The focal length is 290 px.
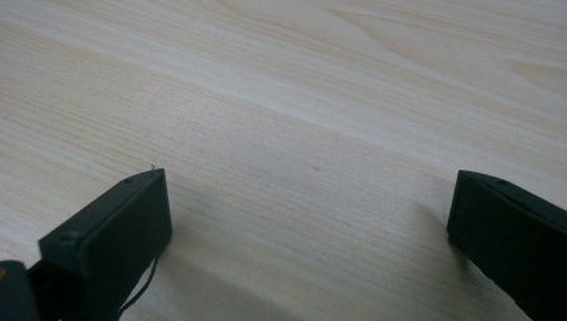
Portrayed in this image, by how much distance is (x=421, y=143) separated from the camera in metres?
0.114

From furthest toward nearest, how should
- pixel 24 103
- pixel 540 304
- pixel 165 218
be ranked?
1. pixel 24 103
2. pixel 165 218
3. pixel 540 304

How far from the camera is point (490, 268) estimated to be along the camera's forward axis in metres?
0.069

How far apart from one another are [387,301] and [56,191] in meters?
0.120

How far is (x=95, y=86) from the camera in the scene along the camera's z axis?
0.128 meters

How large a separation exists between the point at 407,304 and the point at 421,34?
12.3 centimetres

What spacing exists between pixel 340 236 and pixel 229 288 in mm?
39

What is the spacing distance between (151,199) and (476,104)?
13.0cm

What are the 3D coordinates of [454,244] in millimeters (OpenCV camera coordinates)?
(56, 28, 95)

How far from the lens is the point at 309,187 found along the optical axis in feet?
0.346

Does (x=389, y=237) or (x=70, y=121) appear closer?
(x=389, y=237)

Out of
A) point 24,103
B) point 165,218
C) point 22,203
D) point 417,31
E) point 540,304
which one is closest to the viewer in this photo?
point 540,304

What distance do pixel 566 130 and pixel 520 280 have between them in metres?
0.093

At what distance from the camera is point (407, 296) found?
8.9 cm

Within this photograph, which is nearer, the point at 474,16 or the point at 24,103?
the point at 24,103

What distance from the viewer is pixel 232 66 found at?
133mm

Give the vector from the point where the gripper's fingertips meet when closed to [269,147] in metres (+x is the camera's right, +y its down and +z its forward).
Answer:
(-0.014, -0.011, 0.001)

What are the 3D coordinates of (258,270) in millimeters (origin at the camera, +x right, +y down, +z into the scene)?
(-8, 35, 93)

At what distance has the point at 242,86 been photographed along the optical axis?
127 mm

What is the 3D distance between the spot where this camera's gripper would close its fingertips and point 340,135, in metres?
0.022

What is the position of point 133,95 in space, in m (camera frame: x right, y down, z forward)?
(-0.065, -0.028, 0.125)

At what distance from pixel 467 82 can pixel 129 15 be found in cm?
16.8

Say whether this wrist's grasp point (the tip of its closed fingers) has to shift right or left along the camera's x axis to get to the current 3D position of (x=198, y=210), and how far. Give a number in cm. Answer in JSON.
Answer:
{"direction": "left", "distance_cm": 3.8}

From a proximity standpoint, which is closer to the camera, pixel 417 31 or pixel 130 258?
pixel 130 258

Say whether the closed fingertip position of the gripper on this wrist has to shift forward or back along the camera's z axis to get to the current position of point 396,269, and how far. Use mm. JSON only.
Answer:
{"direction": "back", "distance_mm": 20}

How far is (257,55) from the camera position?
13.6cm

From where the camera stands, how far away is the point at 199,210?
10.2cm
